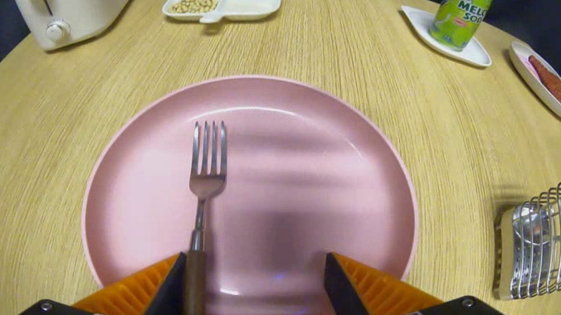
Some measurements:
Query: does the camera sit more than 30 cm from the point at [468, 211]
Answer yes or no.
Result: No
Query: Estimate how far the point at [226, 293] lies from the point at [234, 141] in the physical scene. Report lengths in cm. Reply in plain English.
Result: Straight-line distance, the point at [234, 141] to the point at [226, 293]: 11.1 cm.
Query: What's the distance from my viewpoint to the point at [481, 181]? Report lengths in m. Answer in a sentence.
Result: From the viewpoint of this photo, the point at [481, 181] is 0.189 m away.
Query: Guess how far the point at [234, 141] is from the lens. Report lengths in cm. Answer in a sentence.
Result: Measured from the camera, the point at [234, 141] is 18.0 cm away.
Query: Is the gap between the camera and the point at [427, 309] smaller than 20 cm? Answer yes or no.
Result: Yes
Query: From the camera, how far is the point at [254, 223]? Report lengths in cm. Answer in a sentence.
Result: The camera sees the point at [254, 223] at a depth of 15.3 cm.
